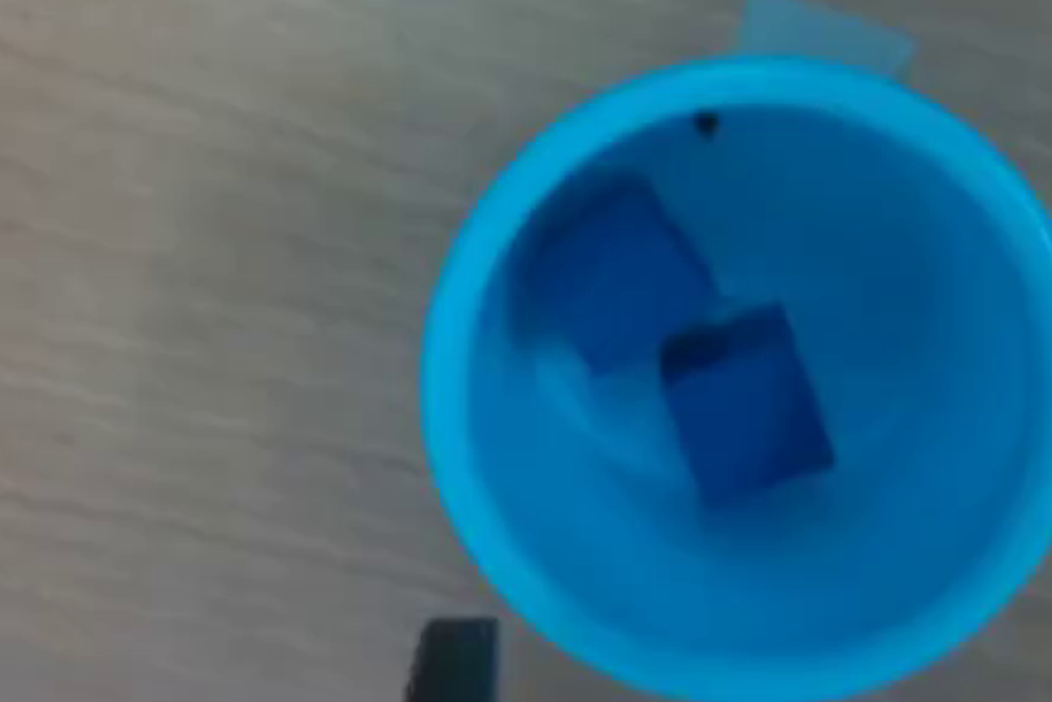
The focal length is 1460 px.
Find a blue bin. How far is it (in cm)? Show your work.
Position in the image: (474, 359)
Endpoints: (506, 602), (1007, 164)
Size in the image = sqrt((1007 - 506)**2 + (602 - 164)**2) = 665 px
True size ~ 9.9 cm
Distance from the camera = focal length * true size / size in the image = 1460 * 9.9 / 665 = 21.7 cm
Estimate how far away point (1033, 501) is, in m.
0.218
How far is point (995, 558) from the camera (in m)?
0.221
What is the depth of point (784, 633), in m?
0.235
